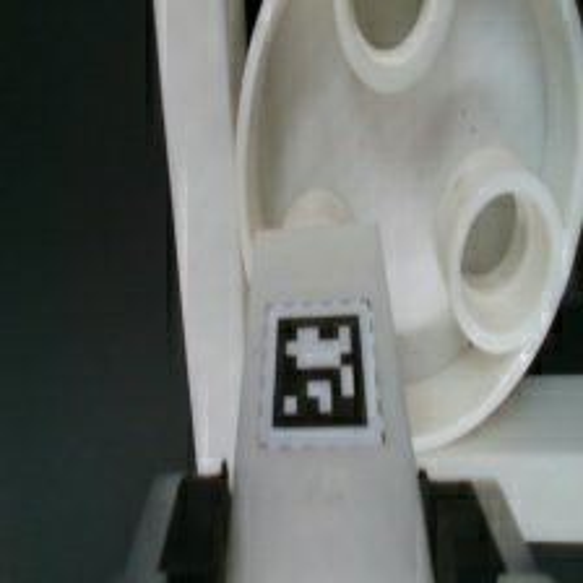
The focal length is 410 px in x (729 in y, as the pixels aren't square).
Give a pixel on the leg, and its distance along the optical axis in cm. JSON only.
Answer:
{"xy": [318, 313], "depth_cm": 9.1}

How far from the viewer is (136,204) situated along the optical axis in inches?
6.37

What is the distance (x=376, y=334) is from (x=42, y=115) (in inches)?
5.54

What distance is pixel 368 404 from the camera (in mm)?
78

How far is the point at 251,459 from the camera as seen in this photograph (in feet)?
0.247

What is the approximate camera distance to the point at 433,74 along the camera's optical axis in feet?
0.447

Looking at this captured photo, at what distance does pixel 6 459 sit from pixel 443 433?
7.64 inches

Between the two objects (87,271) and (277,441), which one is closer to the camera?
(277,441)

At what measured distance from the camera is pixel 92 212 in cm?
16.4

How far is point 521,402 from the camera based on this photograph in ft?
0.506

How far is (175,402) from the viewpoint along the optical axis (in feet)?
0.588

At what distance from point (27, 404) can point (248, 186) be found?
129 millimetres

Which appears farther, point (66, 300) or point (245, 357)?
point (66, 300)

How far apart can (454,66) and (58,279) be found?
0.160 meters

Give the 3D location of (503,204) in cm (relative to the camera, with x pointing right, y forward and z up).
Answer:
(7.2, 14.3, 1.6)

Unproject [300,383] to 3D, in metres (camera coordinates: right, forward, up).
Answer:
(0.001, 0.081, -0.011)

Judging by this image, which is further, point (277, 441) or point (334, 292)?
point (334, 292)

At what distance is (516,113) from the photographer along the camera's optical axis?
0.134 metres

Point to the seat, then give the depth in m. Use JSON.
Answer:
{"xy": [339, 162], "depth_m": 0.145}
